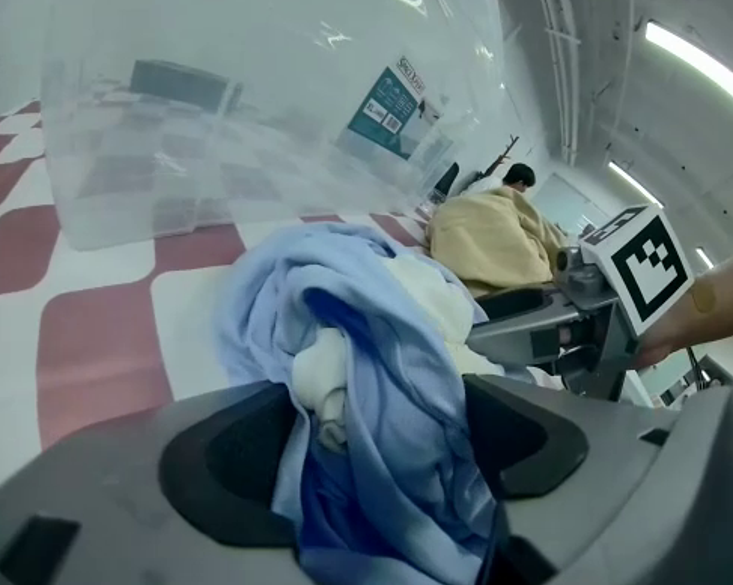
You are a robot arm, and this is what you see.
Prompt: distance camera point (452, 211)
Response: The photo places point (452, 211) at a depth of 310 mm.

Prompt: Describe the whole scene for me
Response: Light blue and cream fabric is bunched between the jaws of a gripper, above a red and white checkered surface. A clear plastic bin with a teal label stands behind it, and a second gripper with a black and white marker is on the right near a tan cloth. A dark-haired person is in the background, under long ceiling lights.

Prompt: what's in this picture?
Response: A gripper is holding a bunched-up light blue cloth over a red and white checkered surface, with a clear plastic bin behind it.

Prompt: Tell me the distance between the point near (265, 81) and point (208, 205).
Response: The actual distance between the point near (265, 81) and point (208, 205) is close to 95 mm.

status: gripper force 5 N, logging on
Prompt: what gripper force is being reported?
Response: The reported gripper force is 5 N.

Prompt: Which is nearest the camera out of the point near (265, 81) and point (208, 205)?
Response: When the point near (265, 81) and point (208, 205) are compared by distance to the camera, the closer is the point near (265, 81).

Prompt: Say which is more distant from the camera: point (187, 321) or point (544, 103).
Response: In this photo, of point (187, 321) and point (544, 103), the more distant one is point (544, 103).

